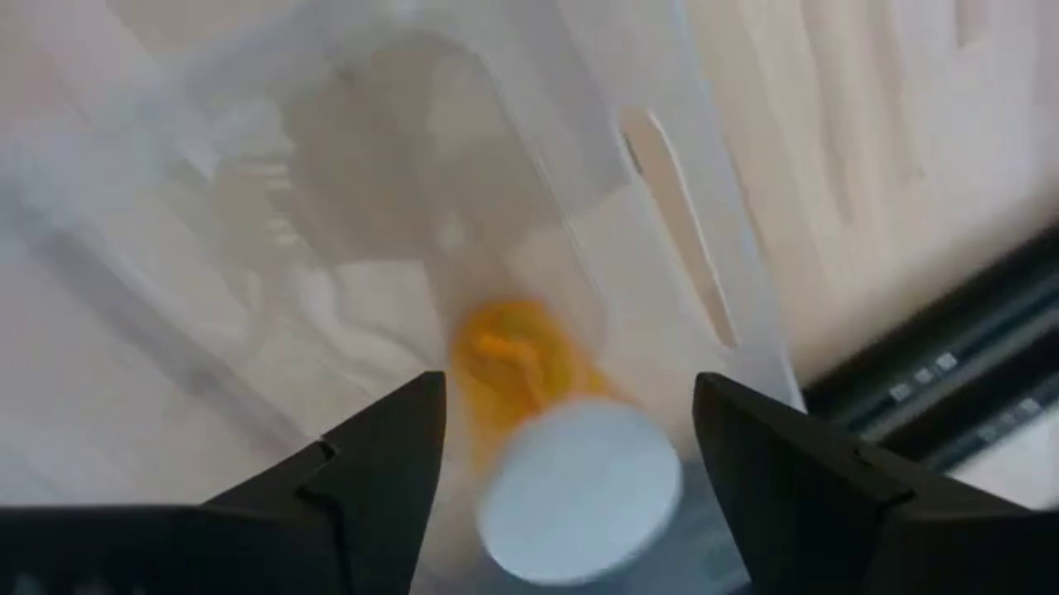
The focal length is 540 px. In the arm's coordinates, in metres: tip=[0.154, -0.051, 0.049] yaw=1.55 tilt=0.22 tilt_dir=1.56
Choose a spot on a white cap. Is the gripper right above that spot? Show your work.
White cap: at (583, 490)
Going straight down, the gripper lands at: (578, 392)
Error right in the image ~ -0.001 m
Error up in the image ~ -0.020 m
Image right, in the arm's axes = (cos(yaw), sin(yaw)) = (cos(1.55), sin(1.55)) = (0.021, 1.000)
Image up, in the arm's axes = (-sin(yaw), cos(yaw)) = (-1.000, 0.021)
Move = error right * image right + error up * image up = -0.001 * (0.021, 1.000) + (-0.020) * (-1.000, 0.021) = (0.020, -0.001) m
New position = tip + move = (0.154, -0.051) + (0.020, -0.001) = (0.174, -0.052) m
Length of the move = sqrt(0.020**2 + (-0.001)**2) = 0.02002 m
Lined up (within 0.02 m)? 0.02002 >= 0.02, so no
